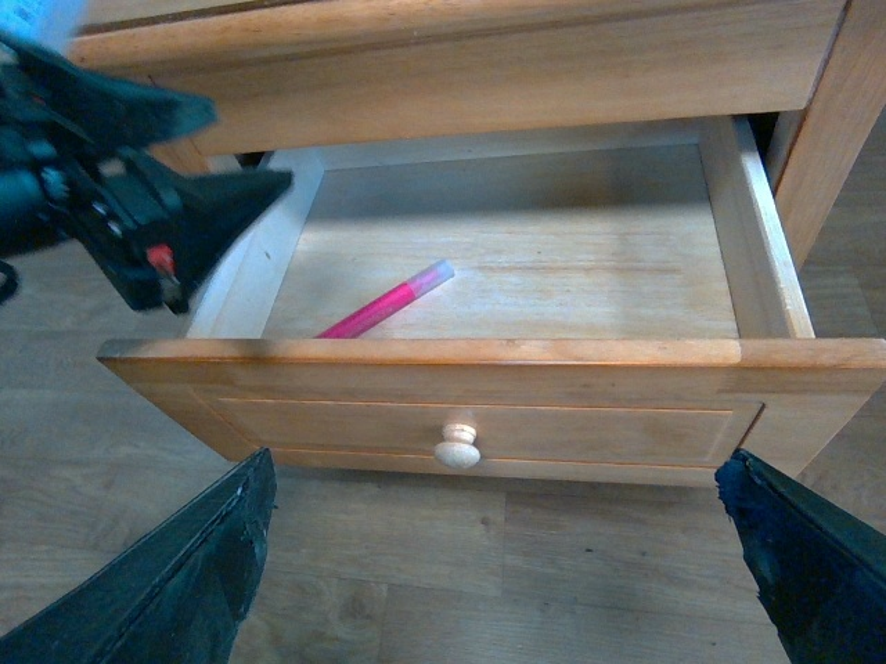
How wide does the round knob measure?

20 mm

Can you tell how far the round knob is from the camera?
A. 457 mm
B. 293 mm

B. 293 mm

Please tell me the depth of the drawer seen at [571, 263] as seen from the camera.
A. 406 mm
B. 86 mm
C. 187 mm
D. 882 mm

A. 406 mm

